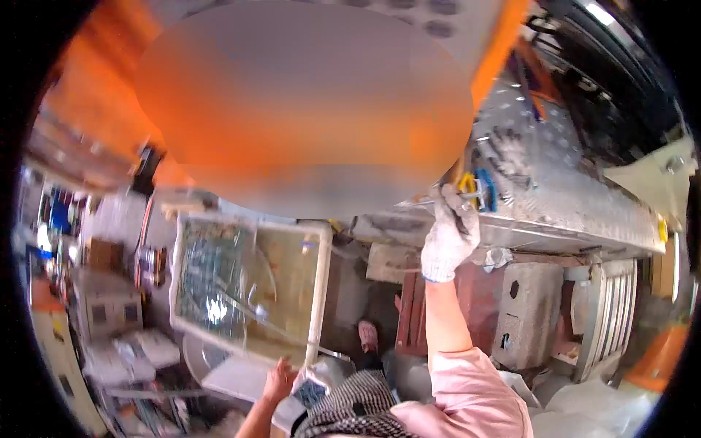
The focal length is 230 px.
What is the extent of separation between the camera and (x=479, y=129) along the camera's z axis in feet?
1.585

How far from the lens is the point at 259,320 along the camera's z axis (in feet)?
3.442

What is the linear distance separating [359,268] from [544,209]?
99.4cm

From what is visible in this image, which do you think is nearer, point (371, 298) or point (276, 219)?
point (276, 219)

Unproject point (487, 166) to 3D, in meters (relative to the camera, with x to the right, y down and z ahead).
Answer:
(0.302, -0.142, 0.463)

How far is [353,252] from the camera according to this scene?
127.4 centimetres

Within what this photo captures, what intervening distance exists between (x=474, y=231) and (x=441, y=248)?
0.174 ft

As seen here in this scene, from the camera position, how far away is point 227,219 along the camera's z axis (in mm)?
1117

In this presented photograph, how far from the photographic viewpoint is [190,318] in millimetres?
1077

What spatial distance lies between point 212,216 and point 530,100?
163.0 centimetres

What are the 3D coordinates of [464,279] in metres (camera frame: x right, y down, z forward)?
(0.378, 0.193, 0.743)

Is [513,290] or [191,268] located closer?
[513,290]

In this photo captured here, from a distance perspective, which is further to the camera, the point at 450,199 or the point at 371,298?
the point at 371,298

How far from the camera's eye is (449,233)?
0.285 m

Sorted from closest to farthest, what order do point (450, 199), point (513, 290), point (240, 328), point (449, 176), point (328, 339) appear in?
point (450, 199), point (449, 176), point (513, 290), point (240, 328), point (328, 339)

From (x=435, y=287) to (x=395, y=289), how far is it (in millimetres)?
962

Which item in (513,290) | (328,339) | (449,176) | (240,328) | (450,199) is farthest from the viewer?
(328,339)

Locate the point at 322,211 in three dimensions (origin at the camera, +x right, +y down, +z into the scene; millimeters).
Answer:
(-185, -70, 1047)

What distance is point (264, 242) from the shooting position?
1113 mm

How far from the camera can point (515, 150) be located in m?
0.465

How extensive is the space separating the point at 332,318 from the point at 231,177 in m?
0.999

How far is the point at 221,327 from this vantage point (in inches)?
41.00

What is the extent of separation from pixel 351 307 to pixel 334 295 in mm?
125
